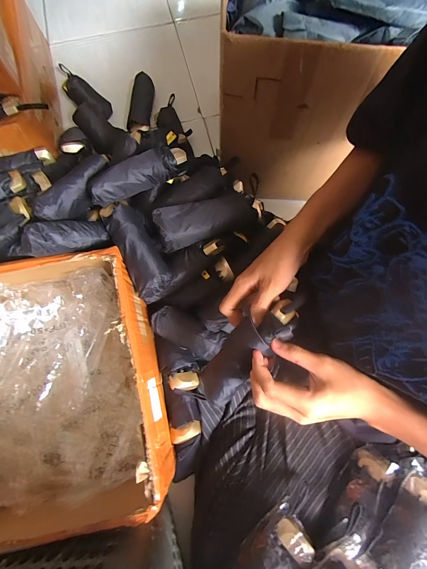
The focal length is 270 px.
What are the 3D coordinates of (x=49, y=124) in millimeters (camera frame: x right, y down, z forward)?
(-398, -388, 645)

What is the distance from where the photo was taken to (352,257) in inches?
10.63

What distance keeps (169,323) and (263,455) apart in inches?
10.12

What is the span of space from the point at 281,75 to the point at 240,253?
26.2cm

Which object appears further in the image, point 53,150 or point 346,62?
point 53,150

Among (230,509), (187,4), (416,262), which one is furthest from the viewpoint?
(187,4)

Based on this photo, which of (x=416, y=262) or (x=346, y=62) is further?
(x=346, y=62)

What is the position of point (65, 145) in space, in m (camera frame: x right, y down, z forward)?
(-0.317, -0.300, 0.571)

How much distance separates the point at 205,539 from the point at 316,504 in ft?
0.548

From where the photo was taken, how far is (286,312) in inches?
11.33

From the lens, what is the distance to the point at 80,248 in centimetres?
43.5

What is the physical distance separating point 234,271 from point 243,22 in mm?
369

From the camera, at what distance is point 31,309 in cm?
52.0

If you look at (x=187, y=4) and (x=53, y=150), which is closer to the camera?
(x=53, y=150)

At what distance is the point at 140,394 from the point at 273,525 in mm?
245

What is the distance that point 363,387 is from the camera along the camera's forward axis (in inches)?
10.68

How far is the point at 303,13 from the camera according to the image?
14.69 inches

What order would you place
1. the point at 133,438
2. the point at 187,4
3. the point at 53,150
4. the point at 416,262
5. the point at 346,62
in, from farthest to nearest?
1. the point at 187,4
2. the point at 53,150
3. the point at 133,438
4. the point at 346,62
5. the point at 416,262

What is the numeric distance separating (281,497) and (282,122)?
0.580 meters

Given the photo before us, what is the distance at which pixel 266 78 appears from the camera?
1.254 ft

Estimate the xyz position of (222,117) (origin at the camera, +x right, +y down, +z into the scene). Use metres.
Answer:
(0.015, -0.287, 0.457)

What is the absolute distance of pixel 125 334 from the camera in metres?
0.389

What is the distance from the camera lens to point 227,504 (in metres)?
0.395
